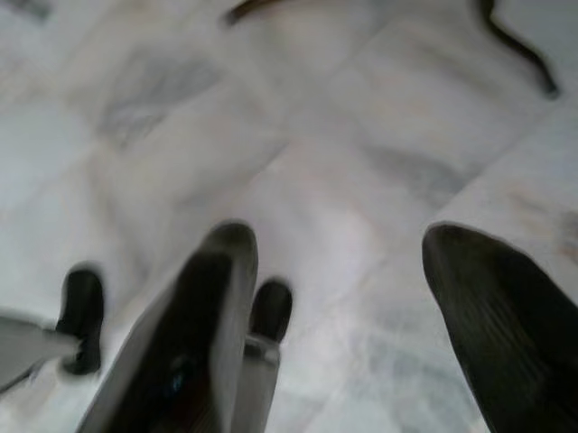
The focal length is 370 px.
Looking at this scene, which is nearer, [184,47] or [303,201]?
[303,201]

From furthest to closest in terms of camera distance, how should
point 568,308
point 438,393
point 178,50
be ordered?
point 178,50, point 438,393, point 568,308

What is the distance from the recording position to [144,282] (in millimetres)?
652

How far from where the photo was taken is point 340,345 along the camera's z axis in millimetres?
630

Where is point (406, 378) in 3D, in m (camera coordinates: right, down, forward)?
(0.200, 0.279, 0.620)

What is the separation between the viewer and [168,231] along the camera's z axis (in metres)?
0.660

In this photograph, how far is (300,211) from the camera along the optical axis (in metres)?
0.656

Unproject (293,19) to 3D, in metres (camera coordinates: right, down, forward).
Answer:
(0.010, -0.427, 0.788)

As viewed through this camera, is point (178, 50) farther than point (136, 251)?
Yes

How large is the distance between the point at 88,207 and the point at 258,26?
1.662 ft

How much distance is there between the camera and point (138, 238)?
0.660 m

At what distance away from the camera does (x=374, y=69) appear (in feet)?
2.526

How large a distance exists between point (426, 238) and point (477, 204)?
0.637 m

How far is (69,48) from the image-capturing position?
0.776m

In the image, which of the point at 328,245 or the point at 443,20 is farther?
the point at 443,20

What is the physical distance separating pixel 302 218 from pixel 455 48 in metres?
0.530

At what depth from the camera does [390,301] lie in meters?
0.634

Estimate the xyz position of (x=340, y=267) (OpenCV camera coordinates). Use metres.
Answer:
(0.089, 0.092, 0.643)

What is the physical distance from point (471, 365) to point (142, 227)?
0.662 meters

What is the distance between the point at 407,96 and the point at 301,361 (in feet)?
1.835

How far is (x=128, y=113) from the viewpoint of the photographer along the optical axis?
70.4 centimetres

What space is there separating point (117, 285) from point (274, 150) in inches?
14.70

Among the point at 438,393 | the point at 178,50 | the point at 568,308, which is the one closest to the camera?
the point at 568,308
